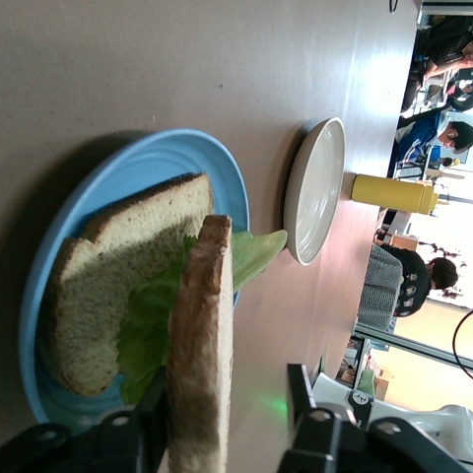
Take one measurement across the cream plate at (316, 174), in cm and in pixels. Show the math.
Physical size ≈ 18.9 cm
Opposite edges: (296, 258), (331, 118)
Size in pixels = √((331 - 296)² + (258 - 118)²) = 144 px
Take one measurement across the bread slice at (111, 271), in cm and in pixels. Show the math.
Physical size ≈ 12.2 cm
Opposite edges: (52, 373), (164, 182)
Size in pixels = √((164 - 52)² + (373 - 182)²) = 221 px
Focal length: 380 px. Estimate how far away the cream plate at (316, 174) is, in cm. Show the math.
Distance = focal length · physical size / size in pixels = 380 · 18.9 / 144 = 49.9 cm
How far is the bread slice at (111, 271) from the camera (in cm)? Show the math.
Distance = focal length · physical size / size in pixels = 380 · 12.2 / 221 = 21.0 cm
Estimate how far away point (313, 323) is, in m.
0.823
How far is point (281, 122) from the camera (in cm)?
40.7
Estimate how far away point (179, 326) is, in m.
0.143
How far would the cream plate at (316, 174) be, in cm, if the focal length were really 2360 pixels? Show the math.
Distance = focal length · physical size / size in pixels = 2360 · 18.9 / 144 = 309.8 cm
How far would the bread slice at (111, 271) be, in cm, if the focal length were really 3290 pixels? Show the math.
Distance = focal length · physical size / size in pixels = 3290 · 12.2 / 221 = 181.6 cm
